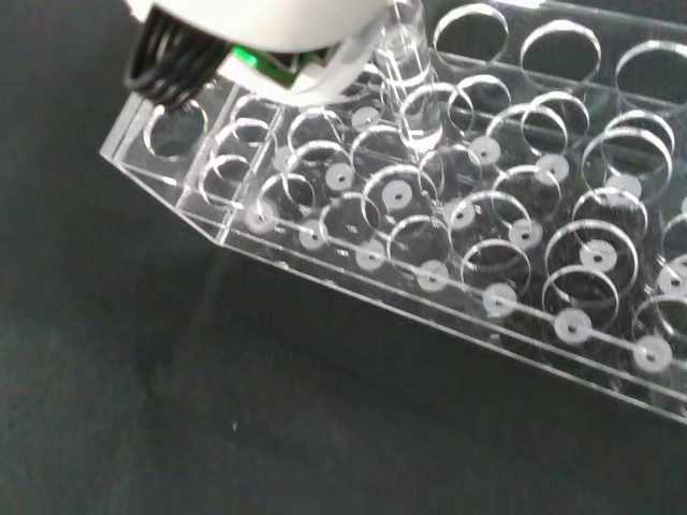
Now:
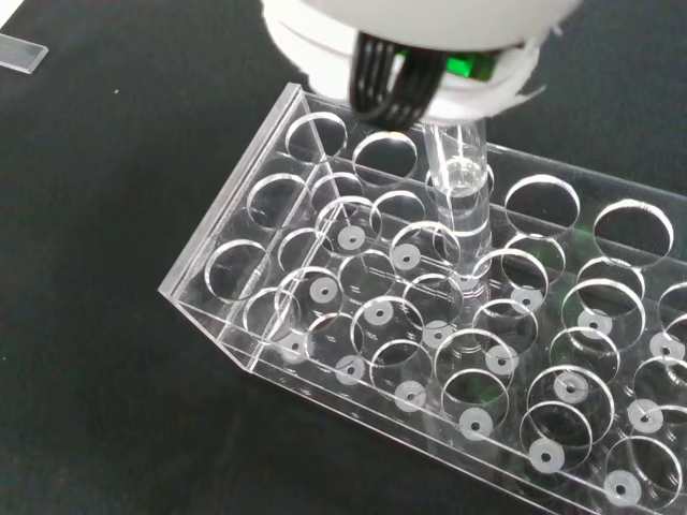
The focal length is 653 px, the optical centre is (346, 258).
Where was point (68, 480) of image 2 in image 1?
[58, 344]
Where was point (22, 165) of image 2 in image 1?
out of view
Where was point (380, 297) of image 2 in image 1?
[341, 163]
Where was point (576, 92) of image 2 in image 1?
out of view
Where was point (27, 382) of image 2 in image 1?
[17, 259]
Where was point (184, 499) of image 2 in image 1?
[162, 356]
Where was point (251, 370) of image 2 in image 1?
[222, 243]
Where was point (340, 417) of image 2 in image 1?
[303, 278]
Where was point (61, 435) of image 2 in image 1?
[51, 304]
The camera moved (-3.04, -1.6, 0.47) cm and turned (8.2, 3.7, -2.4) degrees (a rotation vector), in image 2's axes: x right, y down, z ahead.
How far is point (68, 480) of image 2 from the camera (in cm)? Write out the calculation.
Match in image 1: (58, 344)
Lens distortion: small
With the camera's turn undone = (58, 344) rotated by (-8.2, -3.7, 2.4) degrees = (-9, 432)
Shift in x = -9 - 68 = -77 px
Pixels from centre = -9 - 346 = -355 px
Depth = (focal length * move right - pixels from centre * move ahead) / shift = (653 * (-3.04) - (-355) * 0.47) / (-77) = (-1985.12 - (-166.85)) / (-77) = -1818.27 / (-77) = 23.6 cm
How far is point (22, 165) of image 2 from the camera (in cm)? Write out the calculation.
Match in image 1: out of view, so can't triangulate
Depth ≈ 31.4 cm
